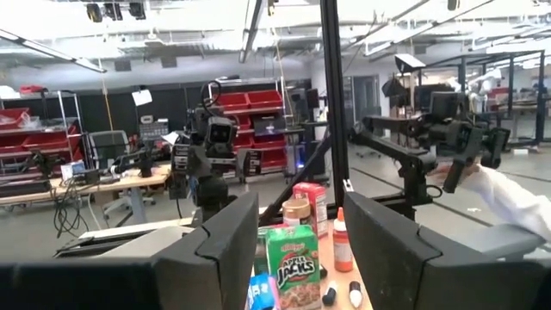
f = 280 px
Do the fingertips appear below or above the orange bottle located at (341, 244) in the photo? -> Above.
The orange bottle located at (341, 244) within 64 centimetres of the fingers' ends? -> Yes.
